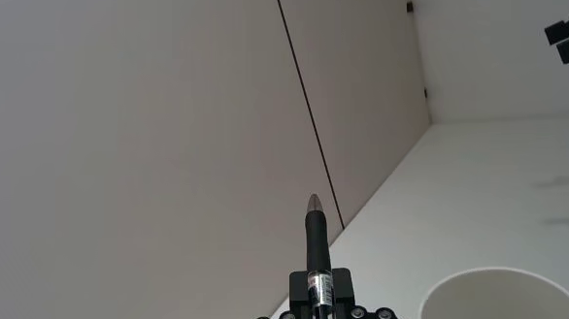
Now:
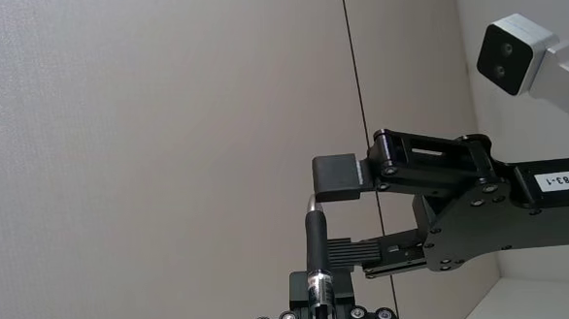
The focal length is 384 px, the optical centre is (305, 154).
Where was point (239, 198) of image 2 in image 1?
[120, 66]
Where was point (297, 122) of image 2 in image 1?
out of view
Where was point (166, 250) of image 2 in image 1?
[35, 135]
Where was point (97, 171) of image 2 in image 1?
out of view
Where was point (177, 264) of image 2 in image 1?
[54, 148]
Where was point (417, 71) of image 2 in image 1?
out of view
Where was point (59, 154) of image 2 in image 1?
out of view
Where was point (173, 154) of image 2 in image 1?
[9, 17]
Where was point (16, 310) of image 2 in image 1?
out of view
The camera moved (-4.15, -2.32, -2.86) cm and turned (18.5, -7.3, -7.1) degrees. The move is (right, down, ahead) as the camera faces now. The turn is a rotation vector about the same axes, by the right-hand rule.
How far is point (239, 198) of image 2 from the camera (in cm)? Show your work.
Same point in image 1: (120, 66)
Lens distortion: small
With the camera's turn undone = (120, 66) rotated by (-18.5, 7.3, 7.1) degrees = (185, 175)
Shift in x = 185 - 239 = -54 px
Pixels from centre = 185 - 305 = -120 px
Depth = (focal length * move right - pixels from centre * move ahead) / shift = (384 * (-4.15) - (-120) * (-2.86)) / (-54) = (-1593.6 - 343.2) / (-54) = -1936.8 / (-54) = 35.9 cm
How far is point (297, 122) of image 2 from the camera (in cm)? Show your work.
Same point in image 1: out of view, so can't triangulate
Estimated depth ≈ 42.4 cm
